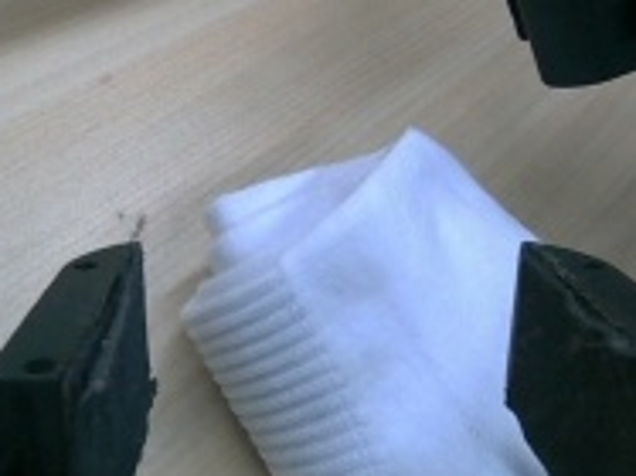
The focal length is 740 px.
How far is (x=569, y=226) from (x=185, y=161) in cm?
12.2

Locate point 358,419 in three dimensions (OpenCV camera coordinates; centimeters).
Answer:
(0.7, 3.2, 13.0)

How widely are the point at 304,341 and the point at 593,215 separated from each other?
0.140 metres

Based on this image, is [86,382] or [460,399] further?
[460,399]

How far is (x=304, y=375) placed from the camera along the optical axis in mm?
134

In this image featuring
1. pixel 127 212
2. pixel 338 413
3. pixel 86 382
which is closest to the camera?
pixel 86 382

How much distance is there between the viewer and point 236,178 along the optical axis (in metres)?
0.183

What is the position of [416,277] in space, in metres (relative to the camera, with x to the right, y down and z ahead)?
(0.019, 0.008, 0.143)

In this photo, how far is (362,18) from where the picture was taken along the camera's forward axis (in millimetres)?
235

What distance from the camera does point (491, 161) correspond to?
22.9 cm

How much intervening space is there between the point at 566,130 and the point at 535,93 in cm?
1.6

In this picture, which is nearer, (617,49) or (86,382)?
(86,382)

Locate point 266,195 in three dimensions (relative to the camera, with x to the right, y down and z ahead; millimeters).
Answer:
(-11, -9, 149)

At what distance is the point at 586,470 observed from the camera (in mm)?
80

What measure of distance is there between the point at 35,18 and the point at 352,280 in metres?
0.106

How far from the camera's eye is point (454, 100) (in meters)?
0.236

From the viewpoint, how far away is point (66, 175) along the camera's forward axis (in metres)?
0.162

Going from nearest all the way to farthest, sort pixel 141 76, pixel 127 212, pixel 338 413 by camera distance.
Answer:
pixel 338 413 → pixel 127 212 → pixel 141 76

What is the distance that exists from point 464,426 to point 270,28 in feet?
0.430

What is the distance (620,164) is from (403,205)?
0.142 metres

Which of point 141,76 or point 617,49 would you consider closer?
point 617,49

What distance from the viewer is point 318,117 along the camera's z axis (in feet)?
0.676

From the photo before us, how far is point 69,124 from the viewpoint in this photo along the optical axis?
0.553 feet
